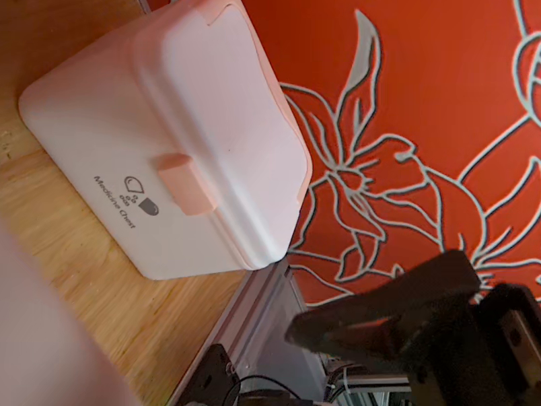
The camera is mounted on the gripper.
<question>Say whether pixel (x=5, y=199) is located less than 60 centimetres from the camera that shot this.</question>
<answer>Yes.</answer>
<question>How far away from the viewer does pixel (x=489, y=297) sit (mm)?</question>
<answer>About 204 millimetres from the camera.</answer>
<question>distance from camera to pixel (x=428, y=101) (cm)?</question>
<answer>Pixel (x=428, y=101) sits about 54.2 centimetres away.</answer>
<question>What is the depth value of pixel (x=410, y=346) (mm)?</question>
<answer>It's 211 millimetres away.</answer>
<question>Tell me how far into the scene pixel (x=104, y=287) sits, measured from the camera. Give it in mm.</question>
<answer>It's 437 millimetres away.</answer>
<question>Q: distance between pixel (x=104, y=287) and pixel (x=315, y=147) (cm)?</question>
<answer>Approximately 32.3 centimetres.</answer>
